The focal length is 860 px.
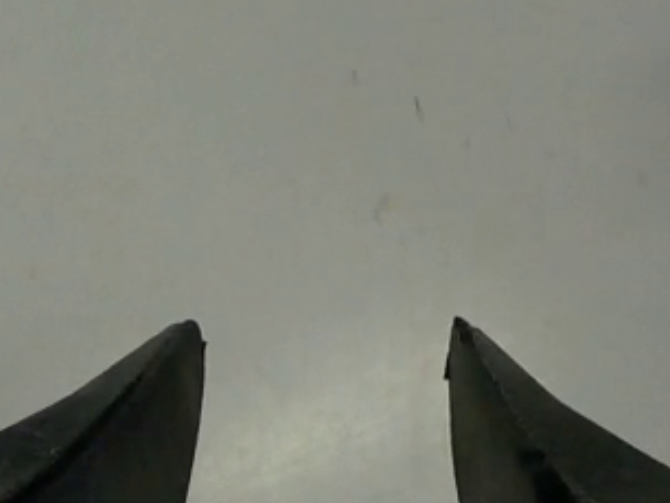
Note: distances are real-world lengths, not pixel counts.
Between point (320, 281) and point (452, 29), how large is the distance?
131mm

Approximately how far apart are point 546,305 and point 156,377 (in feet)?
0.863

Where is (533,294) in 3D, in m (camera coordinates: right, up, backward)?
(0.083, -0.018, -0.360)

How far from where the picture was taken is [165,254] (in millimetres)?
451

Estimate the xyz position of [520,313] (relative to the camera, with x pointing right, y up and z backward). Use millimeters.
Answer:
(78, -26, -361)

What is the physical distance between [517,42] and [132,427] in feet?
1.028

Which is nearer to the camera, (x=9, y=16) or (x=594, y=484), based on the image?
(x=594, y=484)

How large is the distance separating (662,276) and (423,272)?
101 millimetres

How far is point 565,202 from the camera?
0.359 metres

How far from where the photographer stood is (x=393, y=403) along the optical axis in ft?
1.253

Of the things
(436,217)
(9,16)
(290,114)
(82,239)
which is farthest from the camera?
(9,16)

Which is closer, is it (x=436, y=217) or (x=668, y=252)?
(x=668, y=252)

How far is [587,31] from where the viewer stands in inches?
14.34

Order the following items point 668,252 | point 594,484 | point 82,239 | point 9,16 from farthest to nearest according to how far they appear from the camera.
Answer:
point 9,16 > point 82,239 > point 668,252 > point 594,484

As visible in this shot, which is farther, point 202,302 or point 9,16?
point 9,16

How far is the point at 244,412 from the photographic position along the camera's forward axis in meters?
0.416

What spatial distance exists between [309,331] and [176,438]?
276 mm

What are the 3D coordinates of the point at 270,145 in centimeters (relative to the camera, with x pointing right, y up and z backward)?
(-3.2, 5.3, -42.9)

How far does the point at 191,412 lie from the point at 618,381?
0.240 m

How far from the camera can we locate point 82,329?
0.469 m

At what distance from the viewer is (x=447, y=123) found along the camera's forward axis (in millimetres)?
388

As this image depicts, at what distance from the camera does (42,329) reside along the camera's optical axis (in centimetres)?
48.2

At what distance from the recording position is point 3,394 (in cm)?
49.0
